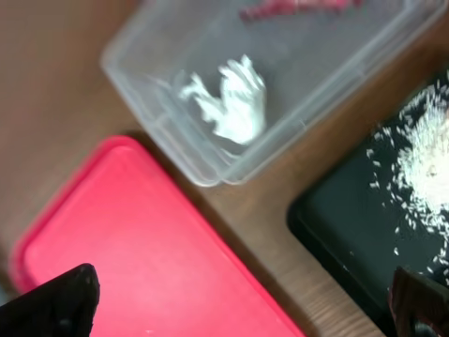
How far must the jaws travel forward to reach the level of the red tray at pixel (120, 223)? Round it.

About 28 cm.

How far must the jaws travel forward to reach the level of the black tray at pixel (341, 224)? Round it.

About 22 cm.

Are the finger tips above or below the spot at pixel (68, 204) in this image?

The finger tips appear below the spot at pixel (68, 204) in the image.

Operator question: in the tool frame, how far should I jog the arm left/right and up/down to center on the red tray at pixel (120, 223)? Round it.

To center the red tray at pixel (120, 223) on the tool axis, the gripper moves 18 cm to the left and 18 cm down.

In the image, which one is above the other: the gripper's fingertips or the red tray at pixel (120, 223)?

The red tray at pixel (120, 223) appears above the gripper's fingertips in the image.

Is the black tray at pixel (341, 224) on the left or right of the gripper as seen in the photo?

I'm going with right.

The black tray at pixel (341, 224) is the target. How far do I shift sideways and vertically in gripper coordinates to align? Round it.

Shift 11 cm to the right and 13 cm down.

